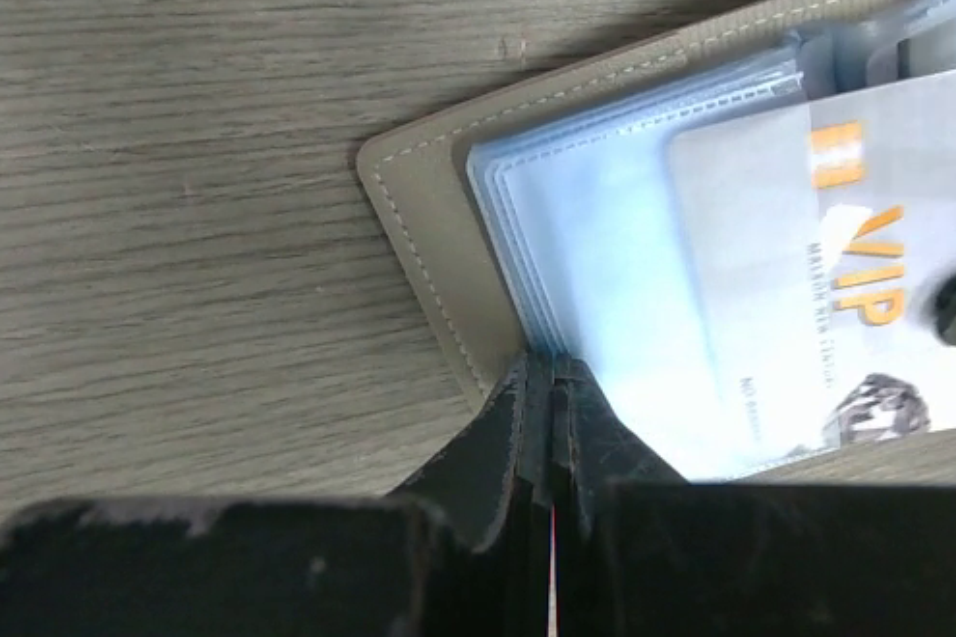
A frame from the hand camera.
What is the Euclidean distance from the gripper fingertips to the thin whitish credit card? Roughly is fine.
About 6 cm.
